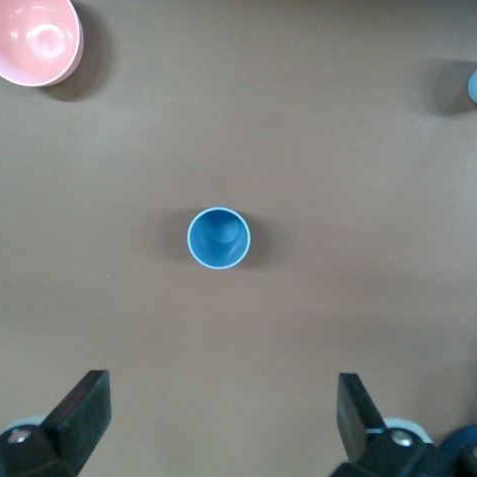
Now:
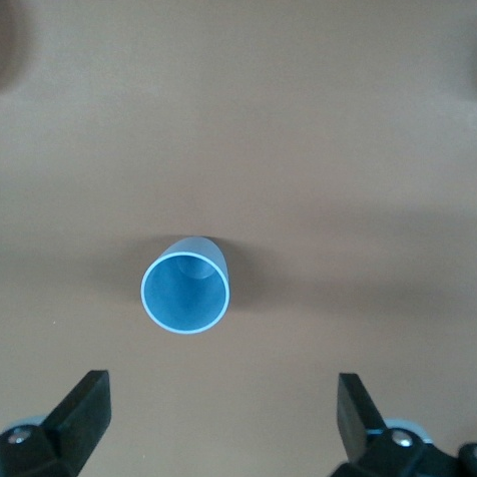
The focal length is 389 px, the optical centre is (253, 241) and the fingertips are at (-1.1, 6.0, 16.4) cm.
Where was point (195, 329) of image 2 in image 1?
[224, 265]
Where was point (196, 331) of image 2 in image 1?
[225, 267]
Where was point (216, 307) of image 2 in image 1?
[240, 250]
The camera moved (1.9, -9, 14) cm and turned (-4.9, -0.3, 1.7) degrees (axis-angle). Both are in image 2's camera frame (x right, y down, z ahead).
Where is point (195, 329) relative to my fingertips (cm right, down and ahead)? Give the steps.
In image 1: (224, 265)
Lens distortion: small
Corrected for the turn = (224, 265) rotated by (4.9, 0.3, -1.7) degrees = (226, 233)
Shift in y = 233 − 329 = -96 px
Pixels from centre = 233 − 241 = -8 px
Depth = (focal length × move down − pixels from centre × move ahead) / shift = (389 × (-9) − (-8) × 14) / (-96) = (-3501 − (-112)) / (-96) = -3389 / (-96) = 35.3 cm
Right of the camera = (x − centre x) × depth / focal length = (195 − 253) × 35.3 / 389 = -5.3 cm
Down from the camera = (y − centre y) × depth / focal length = (329 − 241) × 35.3 / 389 = 8.0 cm
From the fingertips = (right, down, depth) − fingertips = (-5.3, 8.0, 35.3) − (-1.1, 6.0, 16.4) = (-4.2, 2.0, 18.9) cm
Between the fingers? no
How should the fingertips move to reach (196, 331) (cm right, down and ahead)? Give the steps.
In image 1: (225, 267)
Lens distortion: small
Corrected for the turn = (225, 267) rotated by (4.9, 0.3, -1.7) degrees = (227, 234)
Shift in y = 234 − 331 = -97 px
Pixels from centre = 234 − 241 = -7 px
Depth = (focal length × move down − pixels from centre × move ahead) / shift = (389 × (-9) − (-7) × 14) / (-97) = (-3501 − (-98)) / (-97) = -3403 / (-97) = 35.1 cm
Right of the camera = (x − centre x) × depth / focal length = (196 − 253) × 35.1 / 389 = -5.1 cm
Down from the camera = (y − centre y) × depth / focal length = (331 − 241) × 35.1 / 389 = 8.1 cm
From the fingertips = (right, down, depth) − fingertips = (-5.1, 8.1, 35.1) − (-1.1, 6.0, 16.4) = (-4.0, 2.1, 18.7) cm
Between the fingers? no
